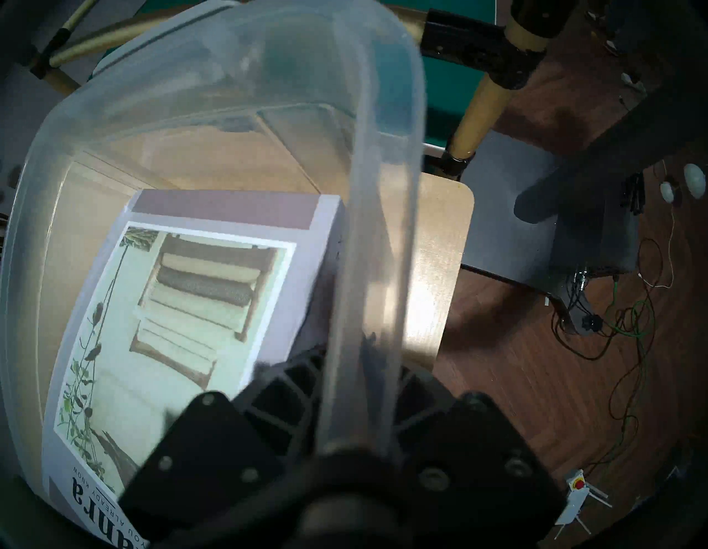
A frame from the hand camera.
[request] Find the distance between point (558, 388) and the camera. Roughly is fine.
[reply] I'd say 101 cm.
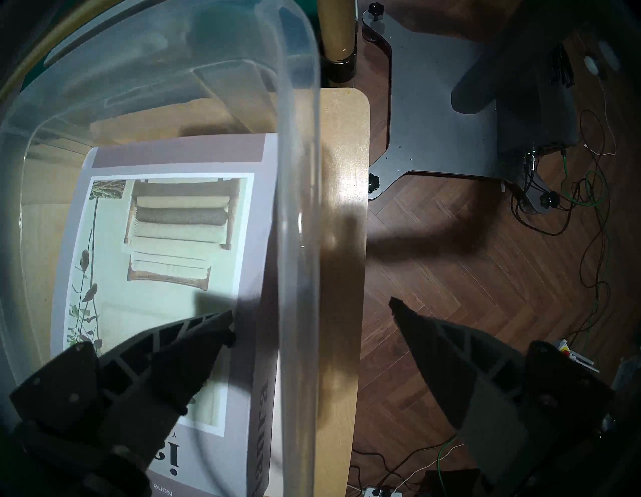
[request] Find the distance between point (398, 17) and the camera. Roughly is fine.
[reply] I'd say 88 cm.
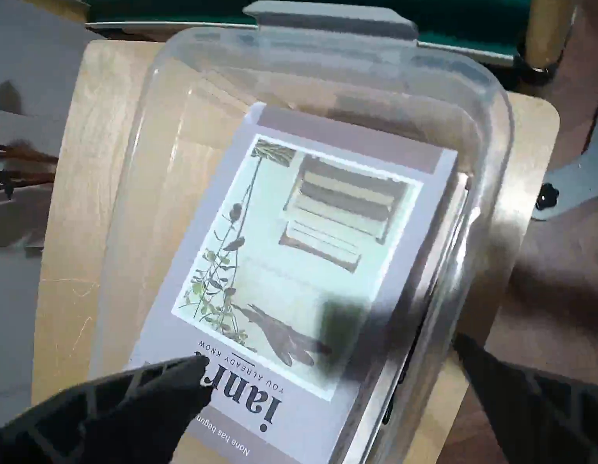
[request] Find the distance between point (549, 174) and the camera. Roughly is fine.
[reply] I'd say 86 cm.
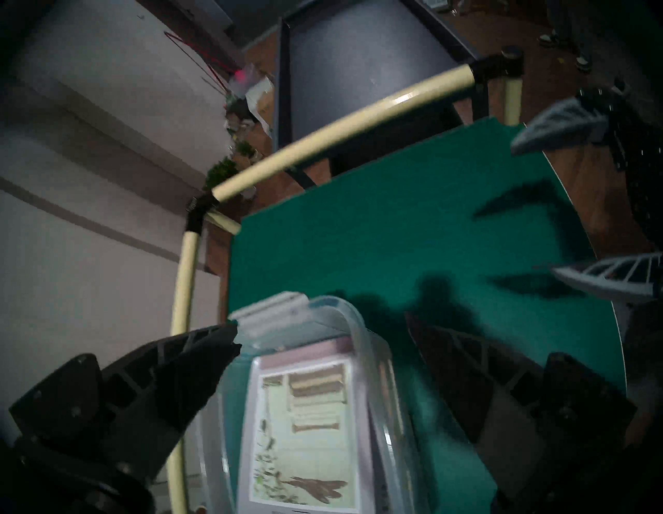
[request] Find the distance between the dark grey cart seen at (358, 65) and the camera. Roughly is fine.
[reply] I'd say 47 cm.
